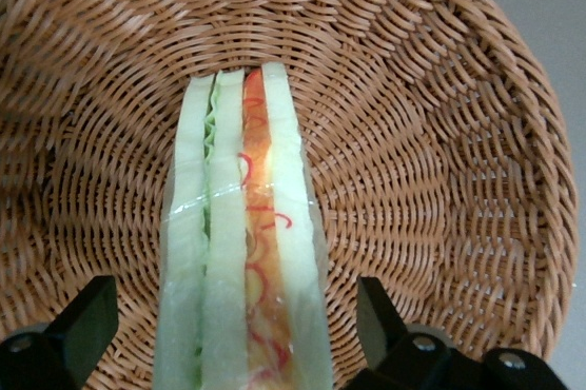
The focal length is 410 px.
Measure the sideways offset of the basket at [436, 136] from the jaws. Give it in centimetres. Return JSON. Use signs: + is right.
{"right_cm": 10.3}

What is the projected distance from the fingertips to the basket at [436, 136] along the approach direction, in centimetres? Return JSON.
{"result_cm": 6.8}

